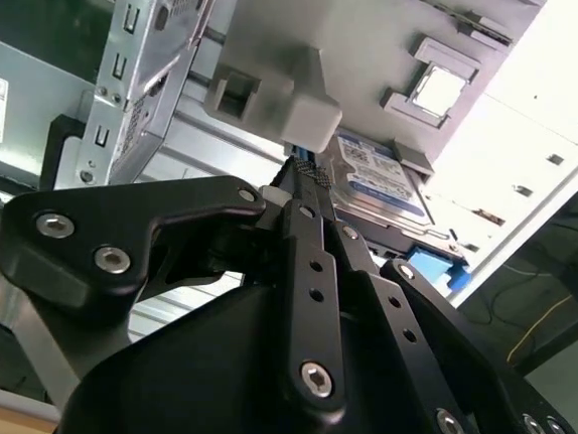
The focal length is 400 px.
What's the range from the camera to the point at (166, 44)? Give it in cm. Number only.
21.1
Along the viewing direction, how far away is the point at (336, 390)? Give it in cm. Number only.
6.4
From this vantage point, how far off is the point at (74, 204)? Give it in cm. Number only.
7.7
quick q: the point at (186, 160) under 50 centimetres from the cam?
Yes
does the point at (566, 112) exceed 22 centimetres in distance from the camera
Yes
